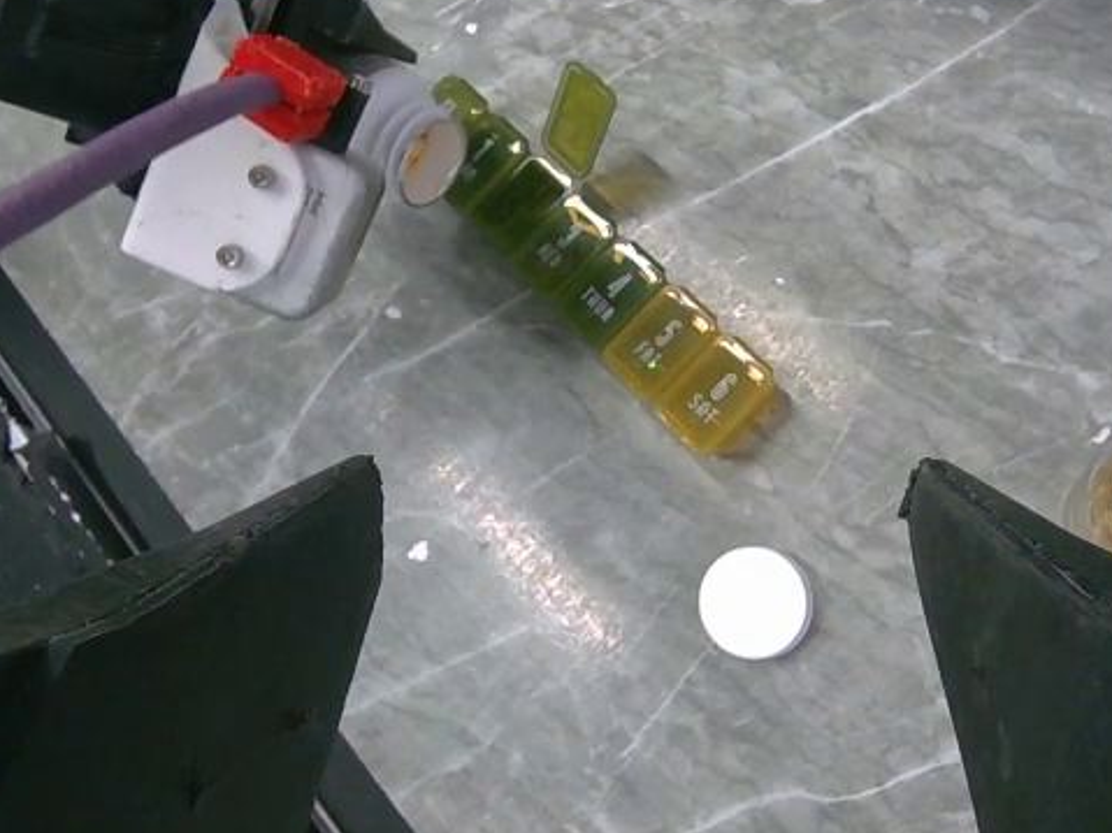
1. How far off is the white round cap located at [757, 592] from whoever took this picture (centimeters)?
32.2 centimeters
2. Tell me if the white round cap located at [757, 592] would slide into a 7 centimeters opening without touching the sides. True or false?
true
